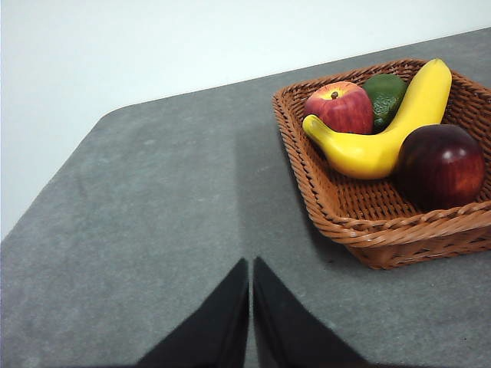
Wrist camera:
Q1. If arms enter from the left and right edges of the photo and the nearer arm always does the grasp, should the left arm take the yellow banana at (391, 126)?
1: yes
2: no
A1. 2

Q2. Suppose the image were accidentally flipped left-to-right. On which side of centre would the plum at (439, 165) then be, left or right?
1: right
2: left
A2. 2

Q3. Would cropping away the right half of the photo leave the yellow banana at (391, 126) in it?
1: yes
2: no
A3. 2

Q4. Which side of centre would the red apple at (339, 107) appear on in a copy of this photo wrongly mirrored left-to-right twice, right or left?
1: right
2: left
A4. 1

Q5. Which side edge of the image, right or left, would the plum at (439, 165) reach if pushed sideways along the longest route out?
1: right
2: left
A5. 2

